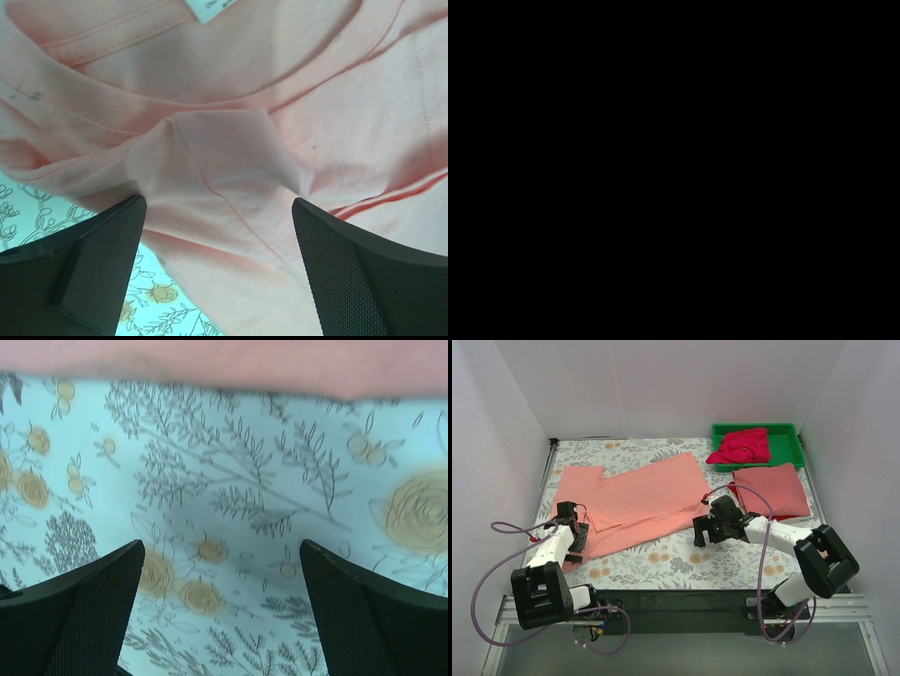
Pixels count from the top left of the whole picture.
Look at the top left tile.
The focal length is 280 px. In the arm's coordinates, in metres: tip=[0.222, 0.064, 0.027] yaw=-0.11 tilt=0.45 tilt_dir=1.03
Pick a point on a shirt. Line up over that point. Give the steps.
Shirt: pixel (231, 161)
Spot straight below the gripper: (215, 201)
Gap right in the image ≈ 0.008 m
Gap up in the image ≈ 0.024 m
Image right, in the arm's axes = (cos(yaw), sin(yaw)) = (cos(-0.11), sin(-0.11)) = (0.994, -0.110)
Image up, in the arm's axes = (-sin(yaw), cos(yaw)) = (0.110, 0.994)
Move = gap right · image right + gap up · image up = 0.008 · (0.994, -0.110) + 0.024 · (0.110, 0.994) = (0.011, 0.023) m
Target = tip + move = (0.222, 0.064) + (0.011, 0.023) = (0.233, 0.087) m
Length of the move = √(0.011² + 0.023²) = 0.025 m
Lined up to begin with (within 0.02 m)? 0.025 ≥ 0.02, so no
